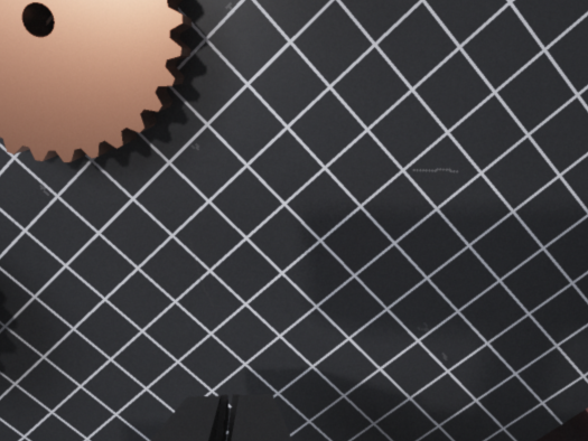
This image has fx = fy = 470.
| the gear at x=65, y=68 distance to camera | 8.8 cm |
| pixel x=422, y=203 camera distance | 10.8 cm |
| measured depth of pixel x=382, y=405 | 12.5 cm |
| lens-to-pixel x=569, y=20 distance | 9.6 cm |
